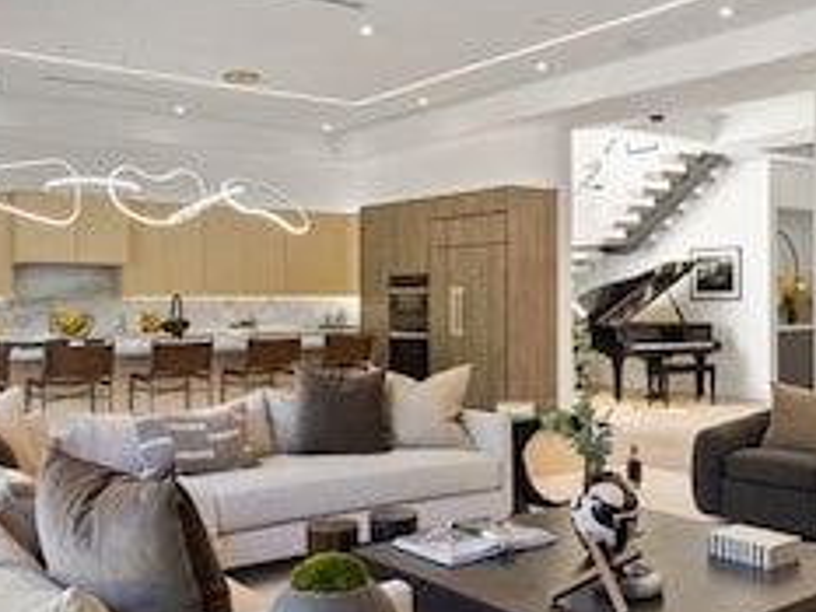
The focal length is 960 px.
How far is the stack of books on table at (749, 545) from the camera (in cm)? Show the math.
Edges: (707, 539), (799, 557)
Real span ≈ 31.7 cm
Apparent span = √((799 − 707)² + (557 − 539)²) = 94 px
Depth = focal length × real span ÷ apparent span = 960 × 31.7 ÷ 94 = 323.7 cm
